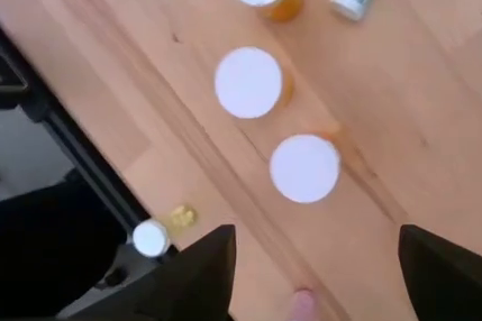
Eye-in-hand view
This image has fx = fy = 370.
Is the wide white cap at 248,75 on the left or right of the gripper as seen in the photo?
left
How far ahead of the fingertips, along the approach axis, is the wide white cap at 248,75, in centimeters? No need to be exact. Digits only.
15
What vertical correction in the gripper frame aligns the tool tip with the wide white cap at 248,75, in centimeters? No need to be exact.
up by 3
